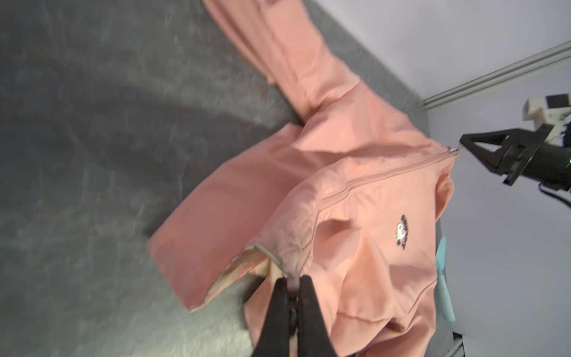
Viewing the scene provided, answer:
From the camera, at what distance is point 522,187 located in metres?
0.547

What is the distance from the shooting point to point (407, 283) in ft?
1.009

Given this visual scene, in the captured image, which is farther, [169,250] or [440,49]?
[440,49]

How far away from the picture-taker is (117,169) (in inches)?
6.98

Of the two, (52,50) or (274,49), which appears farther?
(274,49)

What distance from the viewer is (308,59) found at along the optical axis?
11.29 inches

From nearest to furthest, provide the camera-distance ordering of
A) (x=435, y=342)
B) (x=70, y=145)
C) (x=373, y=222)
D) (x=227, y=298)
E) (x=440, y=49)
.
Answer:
(x=70, y=145) < (x=227, y=298) < (x=373, y=222) < (x=435, y=342) < (x=440, y=49)

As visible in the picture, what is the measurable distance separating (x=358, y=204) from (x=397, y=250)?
12.9 centimetres

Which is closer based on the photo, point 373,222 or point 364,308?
point 364,308

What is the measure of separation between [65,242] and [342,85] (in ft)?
1.152

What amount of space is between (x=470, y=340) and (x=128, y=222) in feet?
2.921

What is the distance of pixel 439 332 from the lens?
519 mm

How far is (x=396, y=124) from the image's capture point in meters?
0.368

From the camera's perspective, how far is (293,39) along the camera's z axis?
0.271 meters

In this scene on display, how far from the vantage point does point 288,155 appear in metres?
0.257

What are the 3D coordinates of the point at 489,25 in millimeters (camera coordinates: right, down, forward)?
(474, -331, 472)

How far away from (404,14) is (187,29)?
476 millimetres

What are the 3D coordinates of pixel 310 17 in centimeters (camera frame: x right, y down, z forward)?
(4.0, -27.7, 37.7)

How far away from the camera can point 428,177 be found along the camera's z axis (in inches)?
14.17

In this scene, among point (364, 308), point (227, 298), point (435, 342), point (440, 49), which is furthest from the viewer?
point (440, 49)

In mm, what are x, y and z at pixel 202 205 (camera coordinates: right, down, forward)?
(-89, 29, 207)

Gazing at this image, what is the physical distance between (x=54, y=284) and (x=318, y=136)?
0.276 meters

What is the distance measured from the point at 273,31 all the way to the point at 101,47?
0.179m
